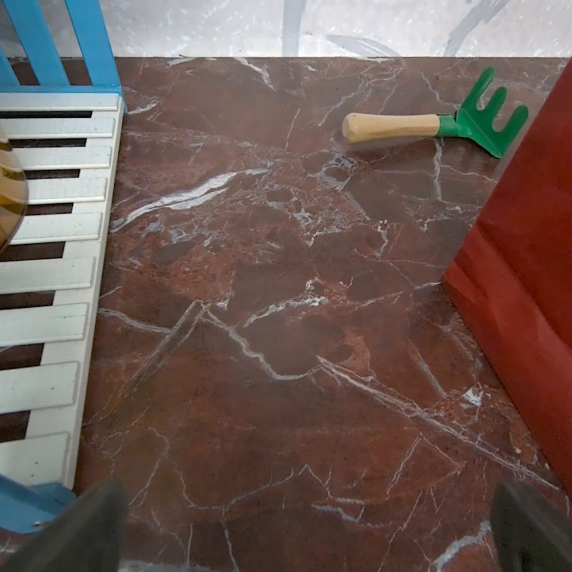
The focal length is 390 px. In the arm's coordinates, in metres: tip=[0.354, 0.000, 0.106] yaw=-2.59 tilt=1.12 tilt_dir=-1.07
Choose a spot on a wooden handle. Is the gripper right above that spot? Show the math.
Wooden handle: at (364, 128)
Going straight down, the gripper lands at: (286, 545)
Gap right in the image ≈ 0.055 m
Gap up in the image ≈ 0.268 m
Image right, in the arm's axes = (cos(yaw), sin(yaw)) = (cos(-2.59), sin(-2.59)) = (-0.852, -0.524)
Image up, in the arm's axes = (-sin(yaw), cos(yaw)) = (0.524, -0.852)
Move = gap right * image right + gap up * image up = 0.055 * (-0.852, -0.524) + 0.268 * (0.524, -0.852) = (0.094, -0.257) m
New position = tip + move = (0.354, 0.000) + (0.094, -0.257) = (0.448, -0.257) m
Distance to move = sqrt(0.094^2 + (-0.257)^2) = 0.274 m
Lined up (within 0.02 m)? 0.274 >= 0.02, so no
